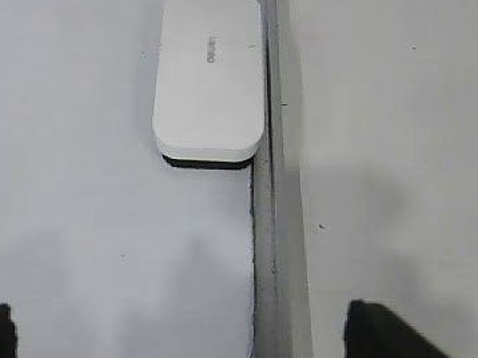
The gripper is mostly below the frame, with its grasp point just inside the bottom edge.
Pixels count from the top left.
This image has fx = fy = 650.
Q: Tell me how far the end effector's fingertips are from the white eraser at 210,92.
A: 26.6 centimetres.
